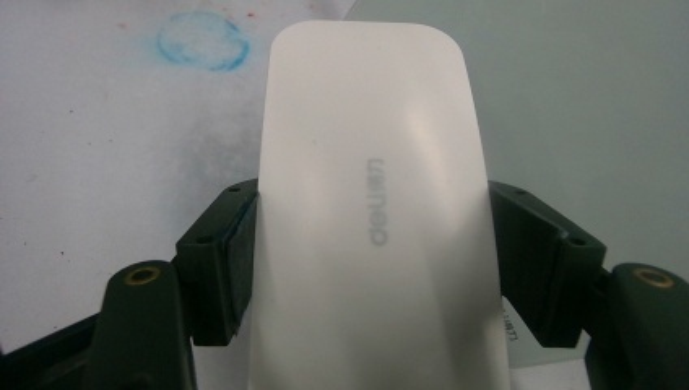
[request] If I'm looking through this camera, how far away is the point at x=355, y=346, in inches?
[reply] 3.4 in
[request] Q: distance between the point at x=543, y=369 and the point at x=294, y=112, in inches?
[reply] 6.3 in
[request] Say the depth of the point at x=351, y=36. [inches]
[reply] 4.1 in
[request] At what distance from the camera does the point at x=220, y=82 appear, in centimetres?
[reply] 18.7 cm
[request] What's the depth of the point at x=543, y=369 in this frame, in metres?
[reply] 0.161 m
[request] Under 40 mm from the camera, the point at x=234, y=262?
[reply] nope
